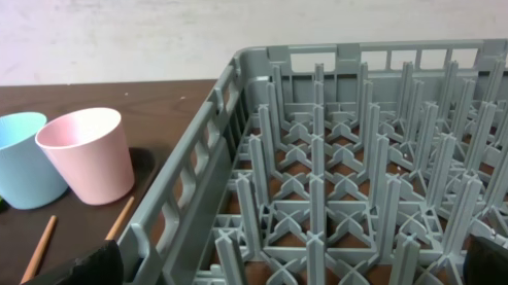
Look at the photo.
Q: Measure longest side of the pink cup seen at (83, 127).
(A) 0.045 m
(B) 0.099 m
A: B
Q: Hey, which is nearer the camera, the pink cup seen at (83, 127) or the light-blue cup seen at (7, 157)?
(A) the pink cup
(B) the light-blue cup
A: B
